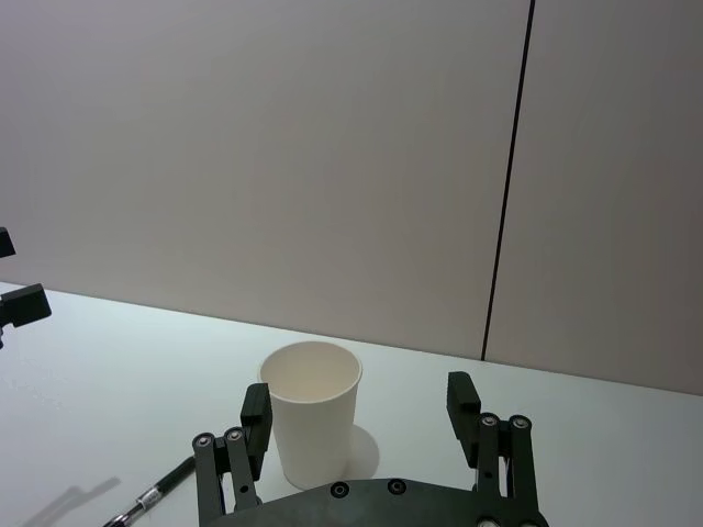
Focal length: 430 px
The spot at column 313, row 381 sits forty-one centimetres from the camera.
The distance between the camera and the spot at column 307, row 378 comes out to forty-one centimetres.
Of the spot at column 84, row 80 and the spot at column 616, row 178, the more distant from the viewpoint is the spot at column 84, row 80.
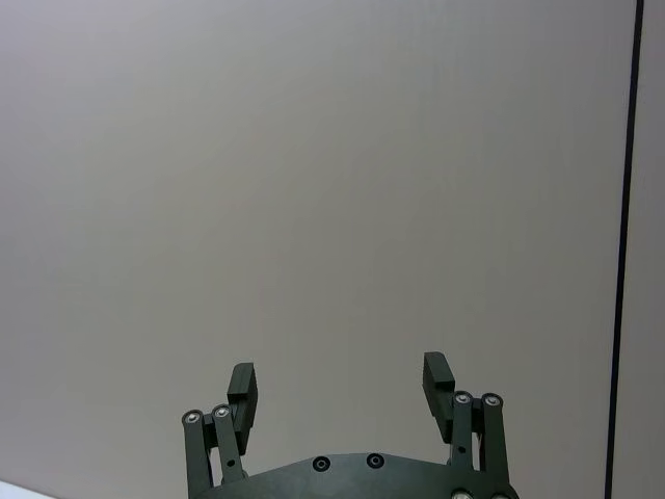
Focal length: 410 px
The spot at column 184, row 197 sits forty-one centimetres from the camera.
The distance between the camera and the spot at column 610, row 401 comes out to twenty-nine centimetres.
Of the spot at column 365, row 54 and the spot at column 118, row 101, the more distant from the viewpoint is the spot at column 118, row 101.
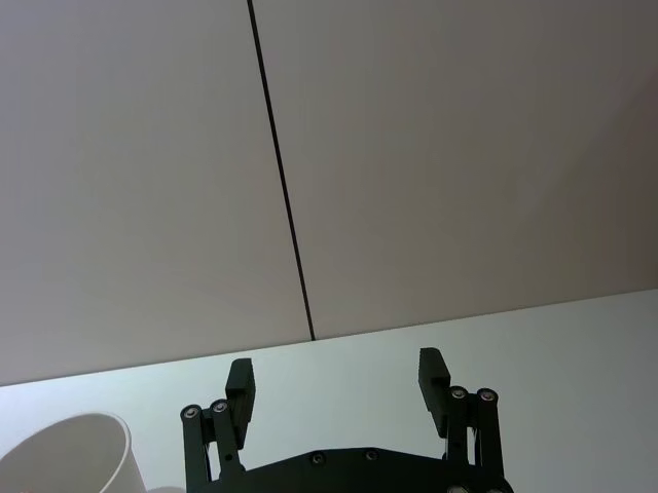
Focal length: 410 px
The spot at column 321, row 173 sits forty-one centimetres from the camera.
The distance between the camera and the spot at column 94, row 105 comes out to thirty-seven centimetres.
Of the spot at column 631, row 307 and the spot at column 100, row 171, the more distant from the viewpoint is the spot at column 631, row 307.
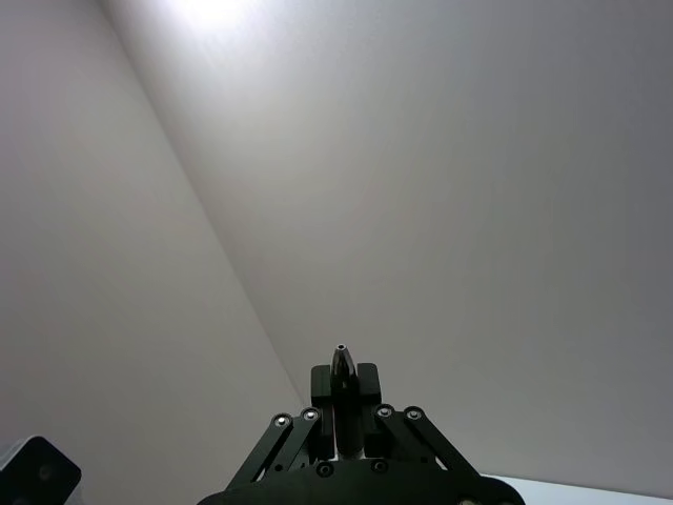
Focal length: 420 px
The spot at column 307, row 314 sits eighty-one centimetres from the camera.
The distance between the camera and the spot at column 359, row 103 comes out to fifty-three centimetres.
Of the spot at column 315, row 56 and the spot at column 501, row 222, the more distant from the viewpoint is the spot at column 315, row 56.
